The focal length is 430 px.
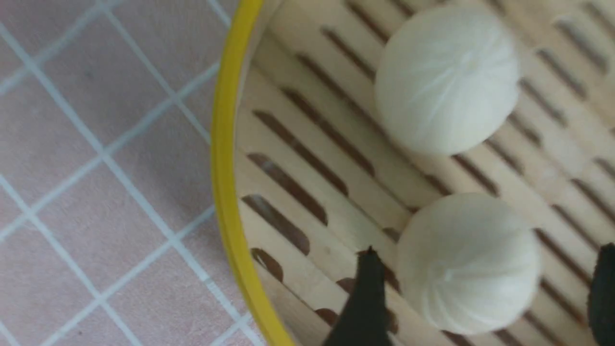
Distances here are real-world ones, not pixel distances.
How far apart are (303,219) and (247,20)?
0.08 meters

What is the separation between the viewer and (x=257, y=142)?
0.18m

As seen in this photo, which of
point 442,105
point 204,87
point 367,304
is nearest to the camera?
point 367,304

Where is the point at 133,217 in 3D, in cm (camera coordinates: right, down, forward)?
(-8.3, 1.7, 19.7)

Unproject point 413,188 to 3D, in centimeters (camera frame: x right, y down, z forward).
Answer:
(4.0, 0.3, 18.1)

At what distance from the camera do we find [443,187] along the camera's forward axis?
7.21 inches

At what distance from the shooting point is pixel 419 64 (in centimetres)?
15.0

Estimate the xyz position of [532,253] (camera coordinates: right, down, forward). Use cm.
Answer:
(7.8, 2.6, 15.8)

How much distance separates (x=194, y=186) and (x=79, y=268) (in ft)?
0.20

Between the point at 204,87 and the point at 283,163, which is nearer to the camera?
the point at 283,163

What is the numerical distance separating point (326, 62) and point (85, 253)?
13.5cm

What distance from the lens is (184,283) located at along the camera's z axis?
20.0 cm

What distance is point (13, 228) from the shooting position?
0.19 metres

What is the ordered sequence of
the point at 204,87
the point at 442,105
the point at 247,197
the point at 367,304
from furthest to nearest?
the point at 204,87
the point at 247,197
the point at 442,105
the point at 367,304

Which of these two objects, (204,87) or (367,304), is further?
(204,87)

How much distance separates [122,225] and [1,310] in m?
0.06

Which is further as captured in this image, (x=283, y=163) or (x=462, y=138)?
(x=283, y=163)

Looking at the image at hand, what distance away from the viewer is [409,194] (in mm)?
181

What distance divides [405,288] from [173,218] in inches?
4.20

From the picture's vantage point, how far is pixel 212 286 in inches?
7.91

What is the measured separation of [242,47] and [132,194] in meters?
0.10

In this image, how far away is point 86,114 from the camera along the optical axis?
19.5 centimetres

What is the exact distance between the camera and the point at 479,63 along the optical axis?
0.477 ft
